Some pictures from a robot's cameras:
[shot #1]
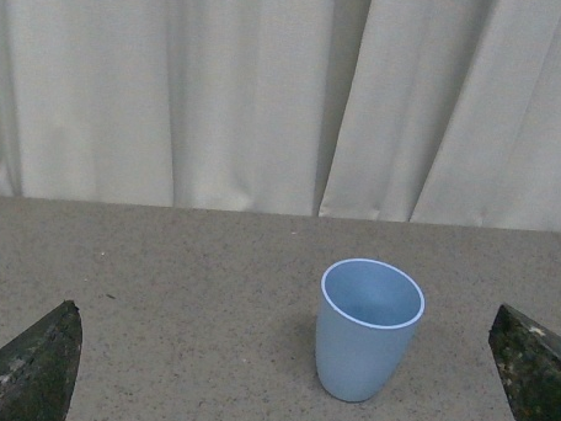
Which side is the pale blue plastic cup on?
Right
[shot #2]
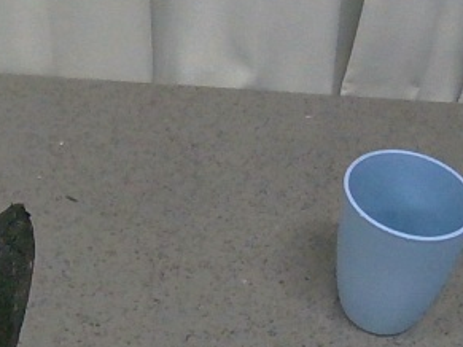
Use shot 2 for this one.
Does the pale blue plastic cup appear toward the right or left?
Right
